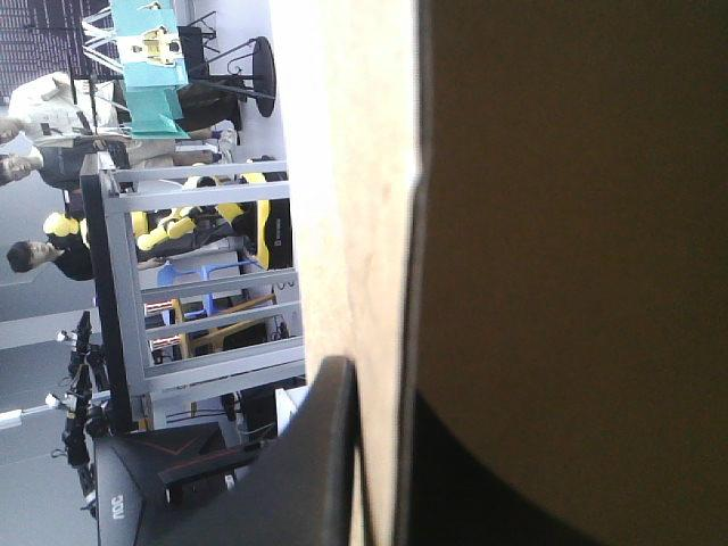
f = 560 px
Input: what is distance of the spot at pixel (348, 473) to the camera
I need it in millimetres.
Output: Approx. 82 mm
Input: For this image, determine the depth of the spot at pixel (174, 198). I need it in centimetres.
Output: Approx. 136.6 cm
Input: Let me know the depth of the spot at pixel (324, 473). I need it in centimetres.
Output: Approx. 7.3 cm
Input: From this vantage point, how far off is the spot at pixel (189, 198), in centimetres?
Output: Approx. 138.0 cm
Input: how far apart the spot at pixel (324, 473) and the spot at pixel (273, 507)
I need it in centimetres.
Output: Approx. 1.0 cm
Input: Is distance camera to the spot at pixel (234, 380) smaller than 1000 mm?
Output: No
